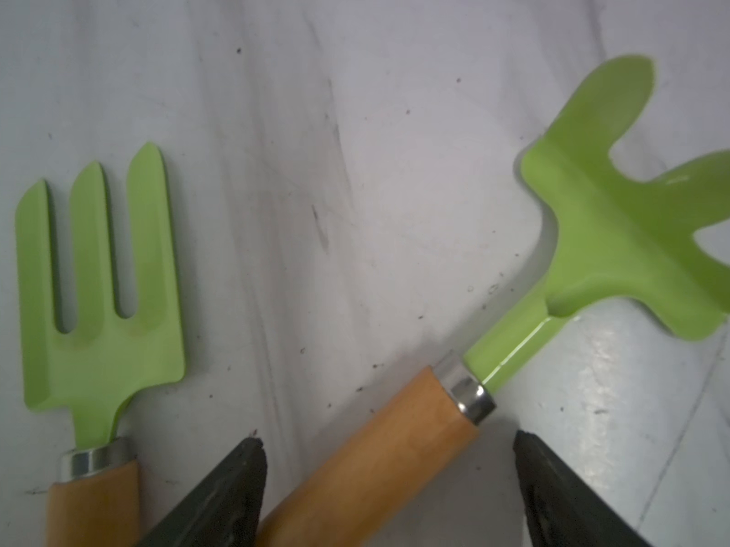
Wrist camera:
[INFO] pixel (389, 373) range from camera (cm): 9.6
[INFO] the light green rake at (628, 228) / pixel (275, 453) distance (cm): 12.4
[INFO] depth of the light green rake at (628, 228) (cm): 8.4
